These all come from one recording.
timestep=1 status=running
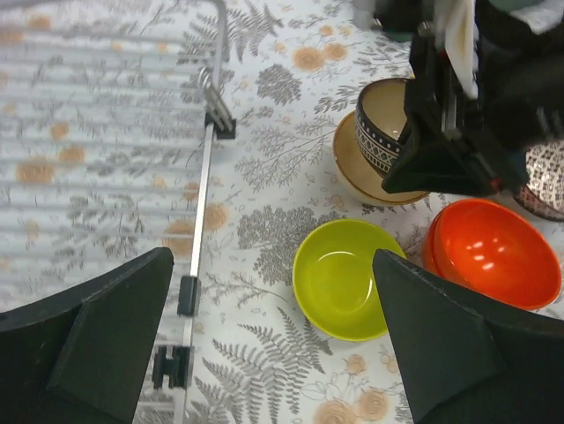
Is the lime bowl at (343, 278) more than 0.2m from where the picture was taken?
Yes.

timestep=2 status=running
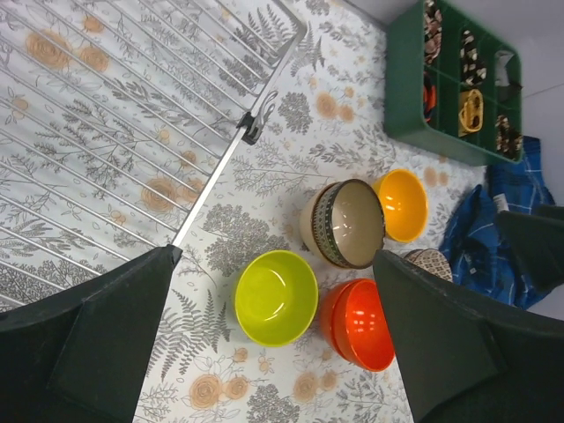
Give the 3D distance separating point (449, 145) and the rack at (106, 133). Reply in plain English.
Straight-line distance, point (449, 145) to the rack at (106, 133): 0.527m.

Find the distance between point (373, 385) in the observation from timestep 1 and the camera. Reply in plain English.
Seen from the camera, point (373, 385) in the observation from timestep 1 lies at a depth of 0.338m.

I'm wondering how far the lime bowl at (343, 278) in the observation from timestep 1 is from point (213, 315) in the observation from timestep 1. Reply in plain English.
Measured in 3D, the distance from point (213, 315) in the observation from timestep 1 to the lime bowl at (343, 278) in the observation from timestep 1 is 0.139m.

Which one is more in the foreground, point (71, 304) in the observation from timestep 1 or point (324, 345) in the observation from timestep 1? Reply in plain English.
Between point (71, 304) in the observation from timestep 1 and point (324, 345) in the observation from timestep 1, the lens is nearest to point (71, 304) in the observation from timestep 1.

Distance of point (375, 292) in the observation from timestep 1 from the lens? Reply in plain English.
The range from the camera to point (375, 292) in the observation from timestep 1 is 0.359m.

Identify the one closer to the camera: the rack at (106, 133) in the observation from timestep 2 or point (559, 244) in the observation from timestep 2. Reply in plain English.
Between the rack at (106, 133) in the observation from timestep 2 and point (559, 244) in the observation from timestep 2, the one more in the foreground is point (559, 244) in the observation from timestep 2.

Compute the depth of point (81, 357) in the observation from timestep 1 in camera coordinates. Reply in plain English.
Measured from the camera, point (81, 357) in the observation from timestep 1 is 0.084m away.

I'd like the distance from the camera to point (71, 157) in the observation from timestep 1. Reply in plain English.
The scene depth at point (71, 157) in the observation from timestep 1 is 0.388m.

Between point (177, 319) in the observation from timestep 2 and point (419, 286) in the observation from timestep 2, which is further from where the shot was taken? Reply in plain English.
Of point (419, 286) in the observation from timestep 2 and point (177, 319) in the observation from timestep 2, the one sitting further away is point (177, 319) in the observation from timestep 2.

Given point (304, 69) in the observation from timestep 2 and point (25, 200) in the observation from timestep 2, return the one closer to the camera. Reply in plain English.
Of the two, point (304, 69) in the observation from timestep 2 and point (25, 200) in the observation from timestep 2, the one nearest the camera is point (25, 200) in the observation from timestep 2.

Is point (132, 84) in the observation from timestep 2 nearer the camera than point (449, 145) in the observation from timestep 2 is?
Yes.

